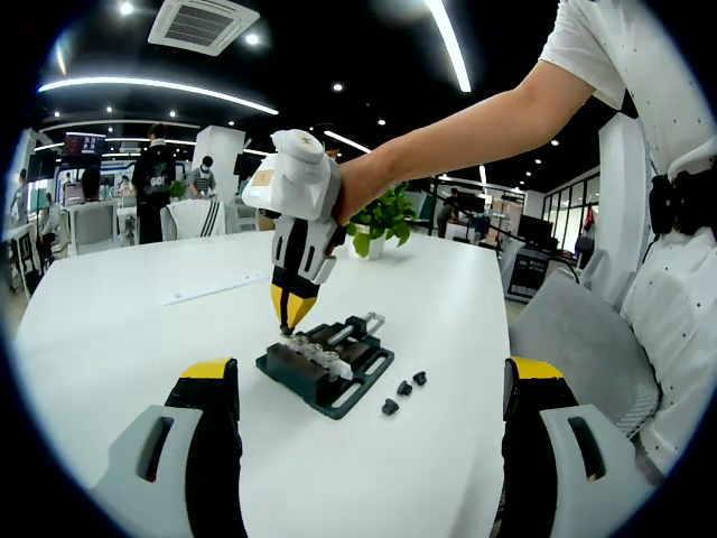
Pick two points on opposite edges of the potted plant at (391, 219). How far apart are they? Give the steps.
Real size ≈ 25.3 cm
Endpoints: (353, 240), (412, 208)
Size in pixels = √((412 - 353)² + (240 - 208)²) = 67 px
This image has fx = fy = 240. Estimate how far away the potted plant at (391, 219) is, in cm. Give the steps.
Distance = focal length · real size / size in pixels = 240 · 25.3 / 67 = 90.6 cm
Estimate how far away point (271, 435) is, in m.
0.169
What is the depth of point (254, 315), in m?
0.386
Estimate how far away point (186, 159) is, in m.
4.515
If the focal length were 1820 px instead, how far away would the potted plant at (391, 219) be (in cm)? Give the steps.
Distance = focal length · real size / size in pixels = 1820 · 25.3 / 67 = 687.3 cm
